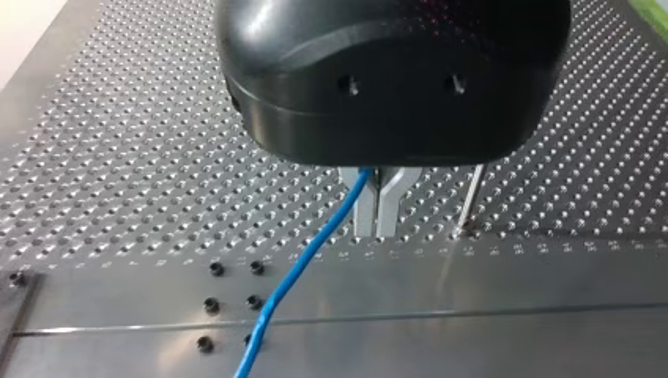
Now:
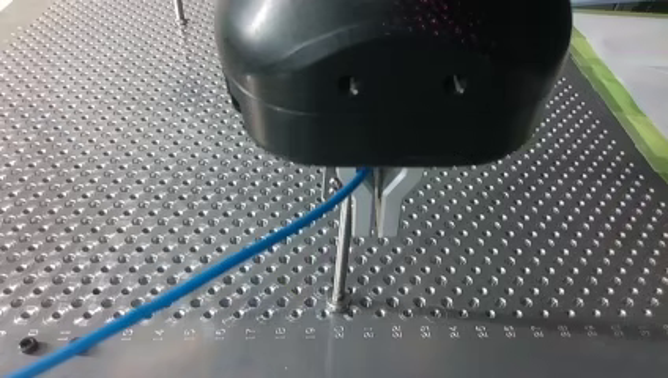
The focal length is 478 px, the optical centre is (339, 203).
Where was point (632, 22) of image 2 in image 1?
out of view
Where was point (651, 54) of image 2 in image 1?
out of view
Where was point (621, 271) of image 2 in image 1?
out of view
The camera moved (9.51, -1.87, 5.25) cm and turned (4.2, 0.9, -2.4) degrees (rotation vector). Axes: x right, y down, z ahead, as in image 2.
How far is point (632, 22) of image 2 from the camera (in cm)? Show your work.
Match in image 1: out of view, so can't triangulate
Depth: about 80.4 cm
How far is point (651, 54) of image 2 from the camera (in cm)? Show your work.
Match in image 1: out of view, so can't triangulate
Depth: about 71.4 cm
